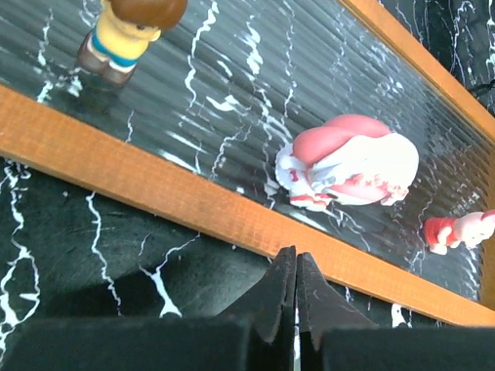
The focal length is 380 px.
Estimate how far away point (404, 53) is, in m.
0.28
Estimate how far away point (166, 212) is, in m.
0.15
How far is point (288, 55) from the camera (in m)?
0.23
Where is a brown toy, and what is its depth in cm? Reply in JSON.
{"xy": [142, 4], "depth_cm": 10.6}
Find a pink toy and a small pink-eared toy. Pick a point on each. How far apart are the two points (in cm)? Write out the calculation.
Pink toy: at (348, 160), depth ~ 14.4 cm
Small pink-eared toy: at (443, 232), depth ~ 23.8 cm
Difference in the image plane ~ 7.8 cm
Depth difference = 23.8 - 14.4 = 9.4 cm
Total distance = sqrt(difference in the image plane**2 + depth difference**2) = sqrt(7.8**2 + 9.4**2) = 12.2 cm
